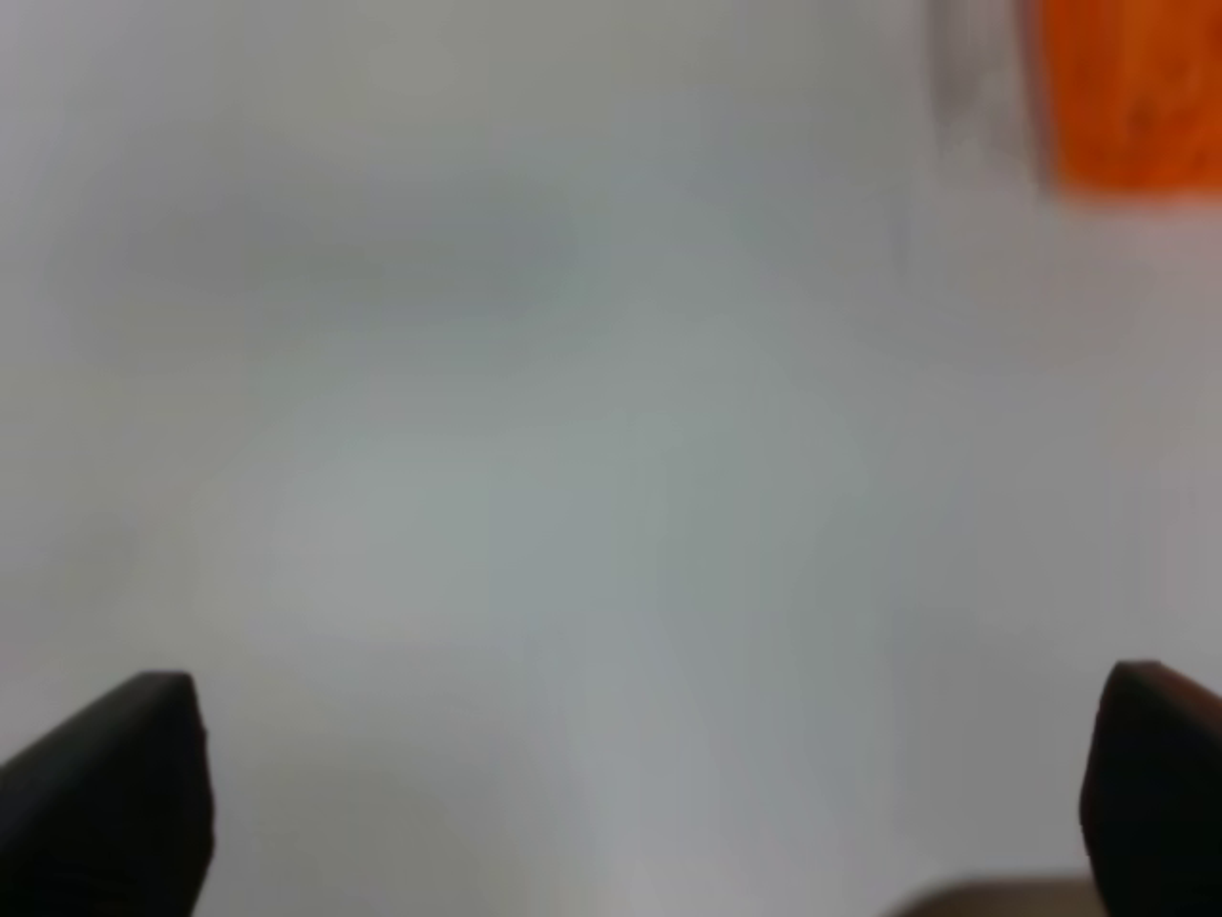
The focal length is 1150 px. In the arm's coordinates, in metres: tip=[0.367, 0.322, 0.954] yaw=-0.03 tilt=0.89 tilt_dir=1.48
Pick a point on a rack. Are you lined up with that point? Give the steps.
Rack: pixel (1127, 98)
Spot straight below the gripper: below the image
Offset right in the image ~ 0.183 m
Offset up in the image ~ 0.262 m
Image right, in the arm's axes = (cos(yaw), sin(yaw)) = (cos(-0.03), sin(-0.03)) = (1.000, -0.030)
Image up, in the arm's axes = (-sin(yaw), cos(yaw)) = (0.030, 1.000)
Move = offset right * image right + offset up * image up = 0.183 * (1.000, -0.030) + 0.262 * (0.030, 1.000) = (0.191, 0.257) m
Target = tip + move = (0.367, 0.322) + (0.191, 0.257) = (0.558, 0.579) m
Distance to move = sqrt(0.191**2 + 0.257**2) = 0.320 m
Lined up (within 0.02 m)? 0.320 >= 0.02, so no
